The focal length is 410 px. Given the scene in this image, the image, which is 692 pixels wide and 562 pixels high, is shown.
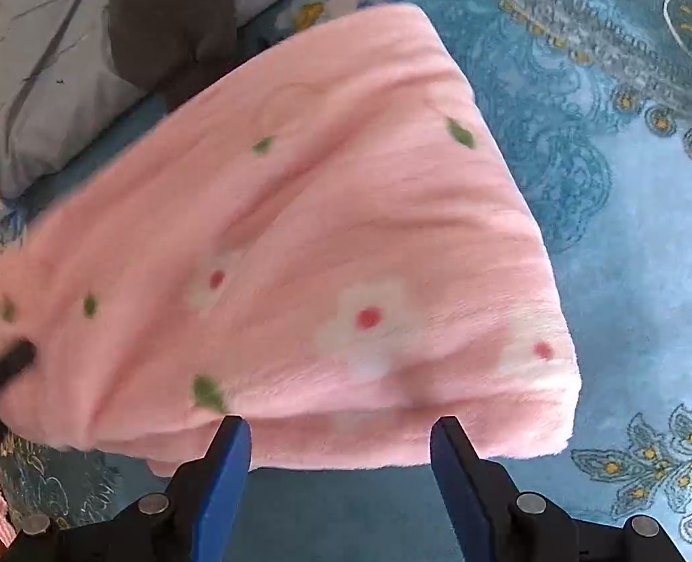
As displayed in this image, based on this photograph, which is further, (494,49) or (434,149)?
(494,49)

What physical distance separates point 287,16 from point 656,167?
253mm

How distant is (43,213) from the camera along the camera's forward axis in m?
0.360

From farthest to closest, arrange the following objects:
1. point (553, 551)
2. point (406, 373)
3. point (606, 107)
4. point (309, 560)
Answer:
point (309, 560)
point (606, 107)
point (406, 373)
point (553, 551)

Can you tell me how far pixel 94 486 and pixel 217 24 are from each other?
16.94 inches

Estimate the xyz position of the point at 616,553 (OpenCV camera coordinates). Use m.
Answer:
(0.056, 0.053, 0.056)

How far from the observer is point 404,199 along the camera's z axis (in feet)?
0.518

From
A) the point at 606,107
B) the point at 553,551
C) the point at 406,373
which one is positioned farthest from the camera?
the point at 606,107

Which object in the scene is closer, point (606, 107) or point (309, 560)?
point (606, 107)

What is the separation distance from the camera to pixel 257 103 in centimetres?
18.5

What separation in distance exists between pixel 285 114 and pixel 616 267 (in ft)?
0.580

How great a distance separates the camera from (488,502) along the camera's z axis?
7.3 centimetres

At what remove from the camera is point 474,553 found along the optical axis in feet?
0.227

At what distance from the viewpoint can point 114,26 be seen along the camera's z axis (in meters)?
0.240

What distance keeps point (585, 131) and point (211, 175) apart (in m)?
0.190

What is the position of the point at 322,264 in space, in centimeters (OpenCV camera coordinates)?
(-0.9, -0.7, 15.8)

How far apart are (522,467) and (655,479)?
0.084 m

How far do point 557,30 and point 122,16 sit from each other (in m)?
0.299

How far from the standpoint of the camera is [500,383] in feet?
0.442

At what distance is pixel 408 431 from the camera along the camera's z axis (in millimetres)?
144

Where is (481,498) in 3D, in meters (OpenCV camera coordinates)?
(0.029, 0.045, 0.074)

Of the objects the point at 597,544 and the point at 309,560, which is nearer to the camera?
the point at 597,544

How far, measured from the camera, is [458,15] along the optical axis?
20.7cm
